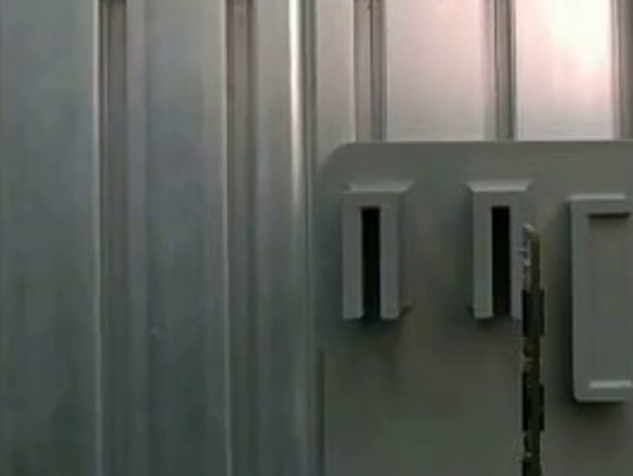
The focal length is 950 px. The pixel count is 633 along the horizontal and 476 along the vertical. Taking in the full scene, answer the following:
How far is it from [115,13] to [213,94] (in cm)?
4.1

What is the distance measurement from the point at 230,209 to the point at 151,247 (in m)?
0.027

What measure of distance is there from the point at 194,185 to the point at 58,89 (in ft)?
0.170

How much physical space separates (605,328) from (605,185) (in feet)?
0.139

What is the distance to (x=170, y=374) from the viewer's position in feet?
0.995

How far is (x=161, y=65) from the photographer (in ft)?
0.983

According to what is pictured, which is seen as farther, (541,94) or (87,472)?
(87,472)

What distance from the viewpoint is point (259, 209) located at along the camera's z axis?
297 millimetres

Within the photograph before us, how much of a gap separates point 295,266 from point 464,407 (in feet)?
0.218

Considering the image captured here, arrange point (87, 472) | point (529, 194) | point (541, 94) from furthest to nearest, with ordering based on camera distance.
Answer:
point (87, 472) → point (541, 94) → point (529, 194)

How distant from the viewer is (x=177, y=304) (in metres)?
0.302

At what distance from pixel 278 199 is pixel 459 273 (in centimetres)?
6.0

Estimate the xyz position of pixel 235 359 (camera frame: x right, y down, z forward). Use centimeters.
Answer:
(-2.4, 3.6, 30.0)

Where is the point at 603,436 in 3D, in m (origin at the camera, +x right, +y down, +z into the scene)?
(0.085, 0.059, 0.278)

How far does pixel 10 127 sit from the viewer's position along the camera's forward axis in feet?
1.007

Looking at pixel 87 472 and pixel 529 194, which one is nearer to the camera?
pixel 529 194

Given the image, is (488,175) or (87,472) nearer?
(488,175)

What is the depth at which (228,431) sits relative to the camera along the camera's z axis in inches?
11.86

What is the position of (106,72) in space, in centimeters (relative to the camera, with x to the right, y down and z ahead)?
(-6.4, -5.2, 30.5)

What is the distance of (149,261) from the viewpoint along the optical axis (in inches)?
11.92

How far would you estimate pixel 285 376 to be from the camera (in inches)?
11.71

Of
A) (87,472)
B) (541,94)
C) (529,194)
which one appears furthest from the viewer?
(87,472)

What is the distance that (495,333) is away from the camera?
0.281 m
